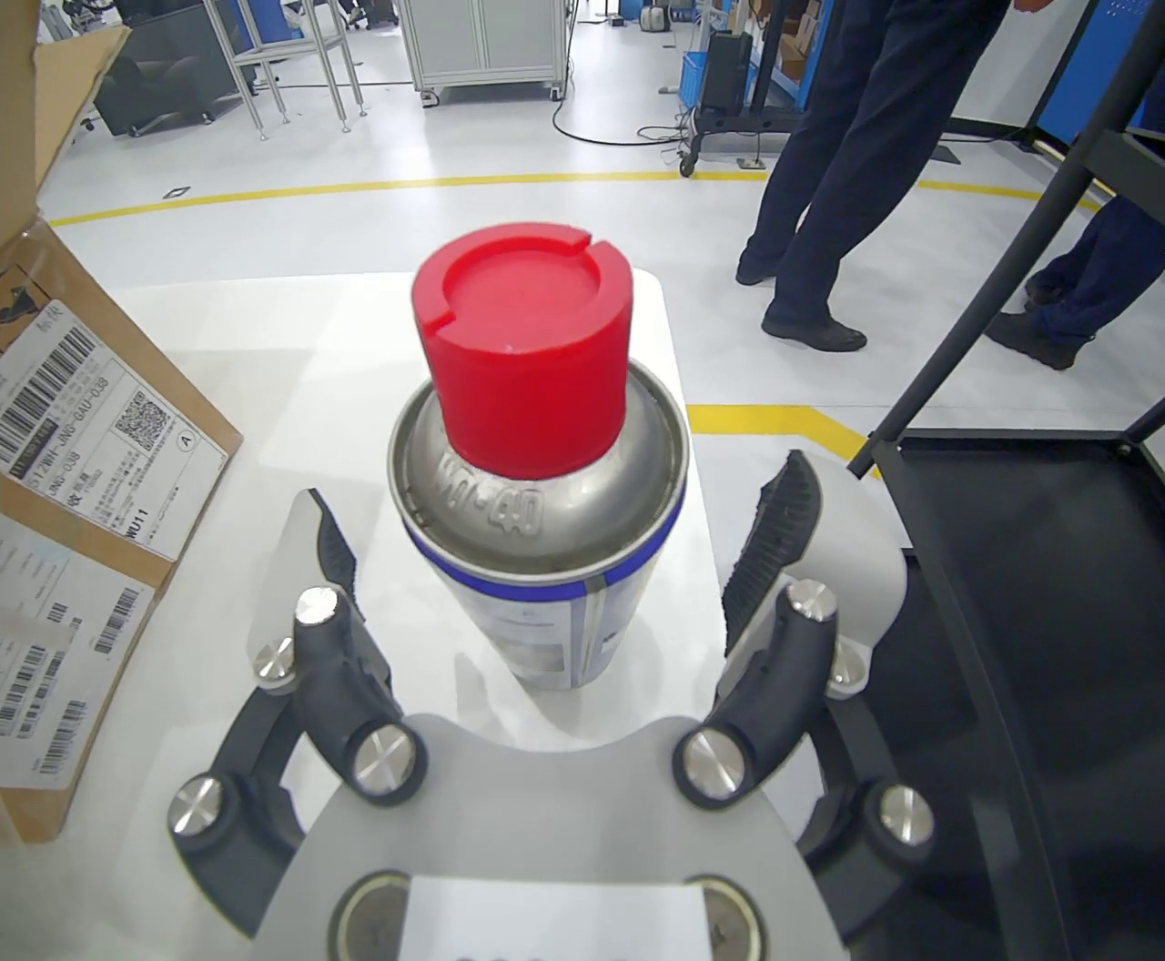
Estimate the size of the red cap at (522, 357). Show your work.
Real size ≈ 3.8 cm
Opposite edges: (522, 224), (522, 478)
Size in pixels = 478 − 224 = 254 px
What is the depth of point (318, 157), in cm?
219.5
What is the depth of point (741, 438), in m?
0.969
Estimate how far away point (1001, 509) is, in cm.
44.3
